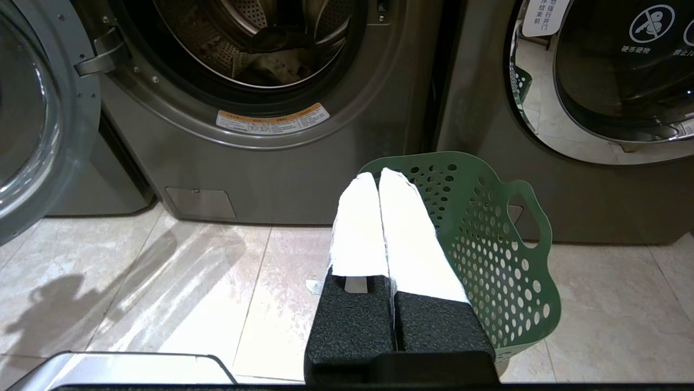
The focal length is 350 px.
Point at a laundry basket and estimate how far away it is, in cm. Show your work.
Position in the image: (500, 267)
Edge pixels: (428, 154), (553, 330)
Apparent size = √((553 - 428)² + (330 - 154)²) = 216 px
Physical size ≈ 38.3 cm
Depth = focal length × physical size / apparent size = 350 × 38.3 / 216 = 62.1 cm
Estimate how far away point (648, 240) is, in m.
0.91
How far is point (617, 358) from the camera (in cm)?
74.4
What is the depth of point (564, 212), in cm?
84.4
